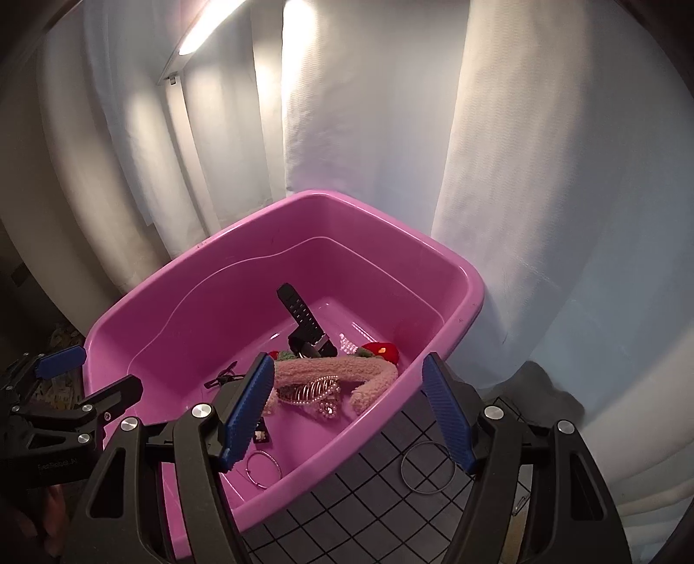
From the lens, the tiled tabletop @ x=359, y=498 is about 26.5 centimetres away.
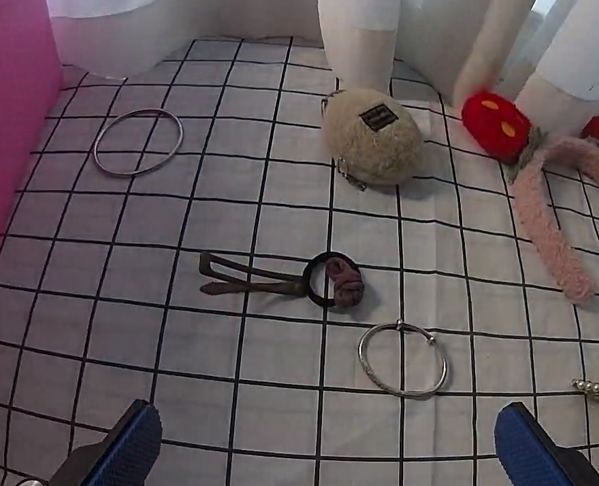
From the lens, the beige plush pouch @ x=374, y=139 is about 26.6 centimetres away.
